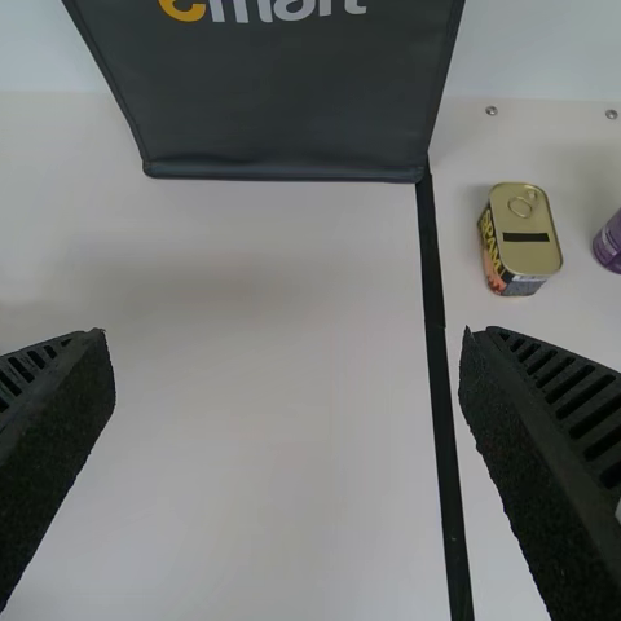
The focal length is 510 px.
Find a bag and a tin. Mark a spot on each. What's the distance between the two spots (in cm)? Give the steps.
Bag: pixel (234, 89), depth ~ 44.8 cm
Tin: pixel (522, 251), depth ~ 45.8 cm
Offset across the image ~ 29.4 cm
Depth offset = 45.8 - 44.8 = 1.0 cm
Total distance = sqrt(offset across the image**2 + depth offset**2) = sqrt(29.4**2 + 1.0**2) = 29.4 cm
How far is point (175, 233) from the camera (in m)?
0.52
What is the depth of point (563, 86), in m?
0.59
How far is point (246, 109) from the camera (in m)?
0.47
